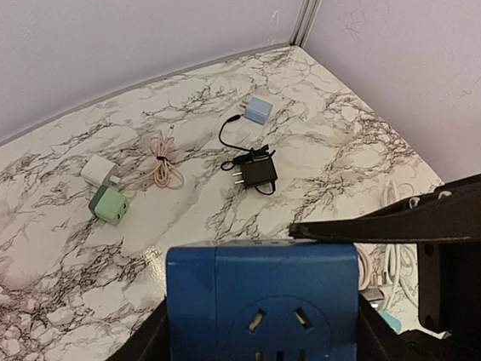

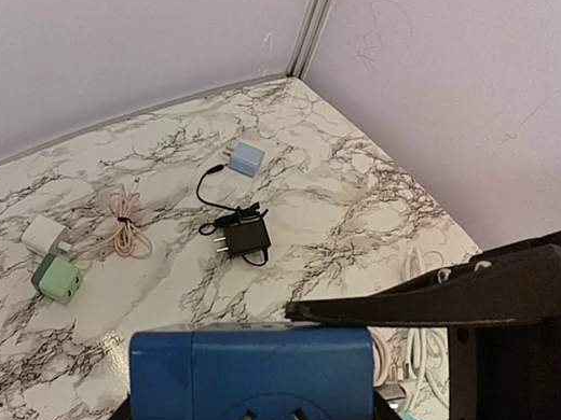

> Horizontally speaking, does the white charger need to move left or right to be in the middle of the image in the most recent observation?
Right.
